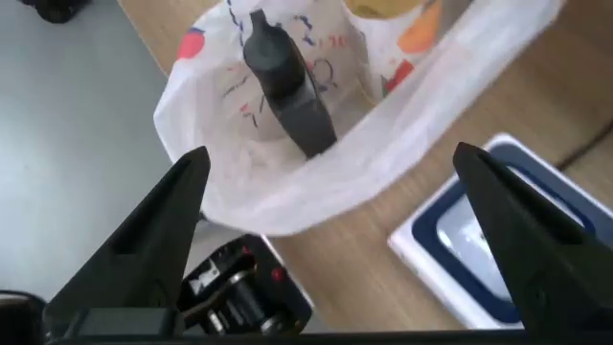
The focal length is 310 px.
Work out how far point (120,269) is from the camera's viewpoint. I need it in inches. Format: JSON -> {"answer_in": 2.9}
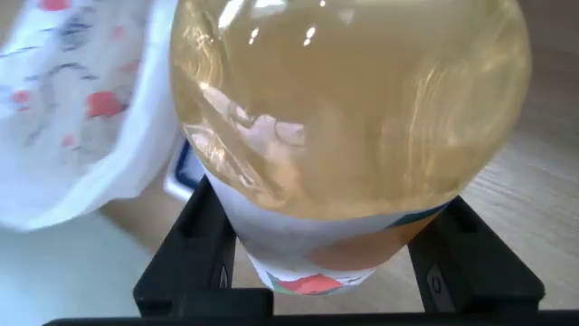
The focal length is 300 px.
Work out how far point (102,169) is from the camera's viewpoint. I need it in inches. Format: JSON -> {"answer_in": 10.4}
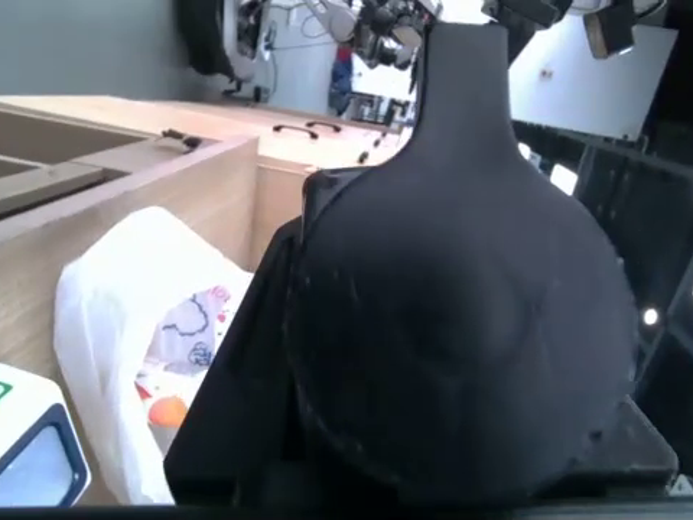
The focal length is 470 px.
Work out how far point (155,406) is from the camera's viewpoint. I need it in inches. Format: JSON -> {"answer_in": 17.2}
